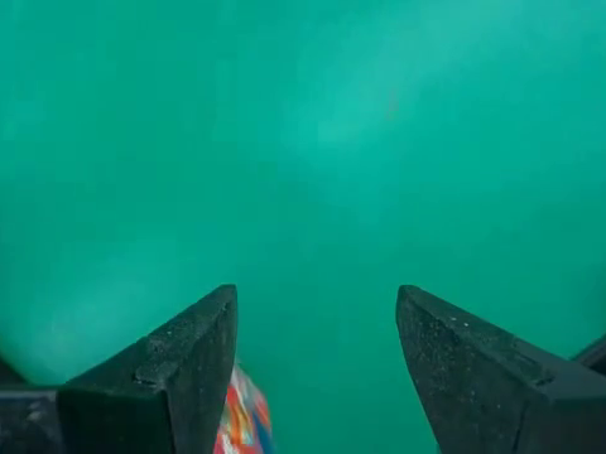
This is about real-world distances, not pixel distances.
point <400, 40> to point <561, 199> dist - 0.173 meters.
farther one between point <400, 40> and point <196, 320> - Point <400, 40>.
distance from camera to point <561, 199> - 0.319 meters.
point <196, 320> ↔ point <386, 133> distance - 0.233 meters.
